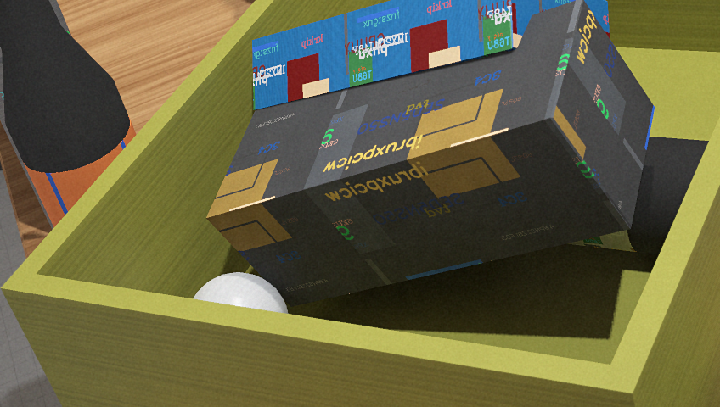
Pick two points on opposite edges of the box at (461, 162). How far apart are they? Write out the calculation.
Real span ≈ 22.0 cm
Endpoints: (230, 242), (649, 98)
Span in pixels = √((649 - 230)² + (242 - 98)²) = 443 px
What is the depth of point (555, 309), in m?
0.724
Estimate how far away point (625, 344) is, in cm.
52.8
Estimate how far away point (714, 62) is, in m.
0.861
